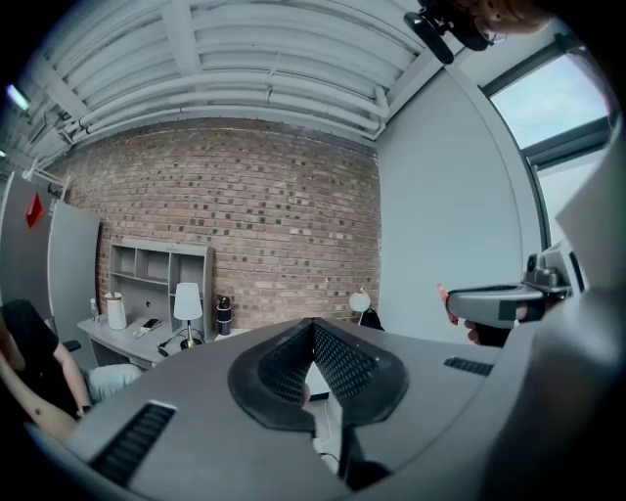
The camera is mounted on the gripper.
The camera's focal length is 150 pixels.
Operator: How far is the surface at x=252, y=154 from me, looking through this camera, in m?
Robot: about 1.018 meters
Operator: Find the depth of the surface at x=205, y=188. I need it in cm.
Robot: about 90.9 centimeters
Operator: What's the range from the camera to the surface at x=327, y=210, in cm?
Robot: about 115.9 centimeters
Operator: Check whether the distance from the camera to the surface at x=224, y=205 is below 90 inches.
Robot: yes
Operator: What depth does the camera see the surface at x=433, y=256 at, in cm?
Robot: about 81.3 centimeters
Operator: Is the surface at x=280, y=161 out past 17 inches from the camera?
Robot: yes
